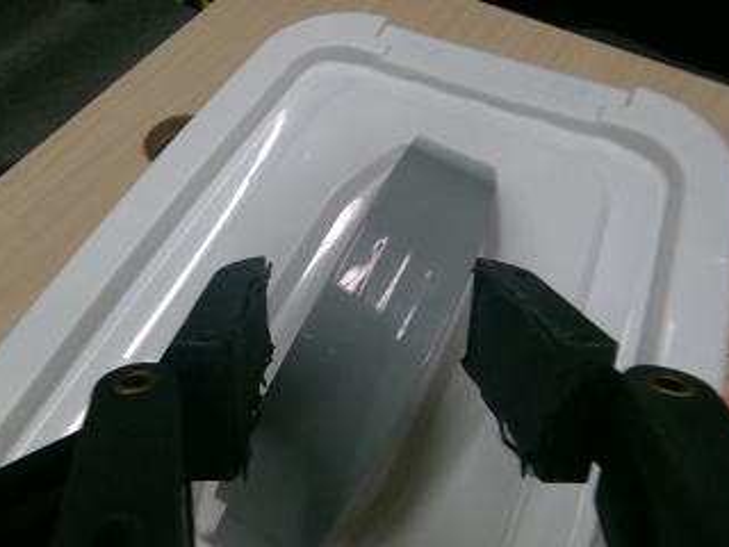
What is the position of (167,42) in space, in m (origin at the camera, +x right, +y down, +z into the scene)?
(-0.160, -0.187, 0.385)

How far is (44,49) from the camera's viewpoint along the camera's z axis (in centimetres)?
130.9

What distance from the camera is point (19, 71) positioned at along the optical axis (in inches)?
49.81

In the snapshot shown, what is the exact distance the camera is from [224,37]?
389 millimetres

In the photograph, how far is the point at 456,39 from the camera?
1.279 ft

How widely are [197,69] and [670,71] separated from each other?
1.153 feet

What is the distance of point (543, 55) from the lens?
38.2 cm

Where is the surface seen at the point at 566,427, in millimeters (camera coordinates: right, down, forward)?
(30, 23, 75)

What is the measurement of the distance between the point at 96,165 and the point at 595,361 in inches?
13.46

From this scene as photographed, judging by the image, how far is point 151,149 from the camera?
337mm

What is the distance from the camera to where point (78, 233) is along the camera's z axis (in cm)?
29.7

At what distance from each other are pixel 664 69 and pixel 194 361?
0.42 meters

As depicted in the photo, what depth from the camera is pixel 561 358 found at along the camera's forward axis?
7.5 centimetres

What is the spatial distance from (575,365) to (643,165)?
0.509 ft

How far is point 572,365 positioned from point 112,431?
6.4cm

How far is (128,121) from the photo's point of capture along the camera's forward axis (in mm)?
343

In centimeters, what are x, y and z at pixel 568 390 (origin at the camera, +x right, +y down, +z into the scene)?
(3.0, 1.7, 7.5)
